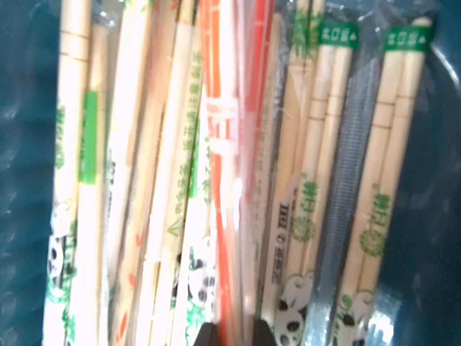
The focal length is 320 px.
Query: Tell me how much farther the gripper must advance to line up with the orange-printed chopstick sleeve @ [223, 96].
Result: Close to 1.6 centimetres.
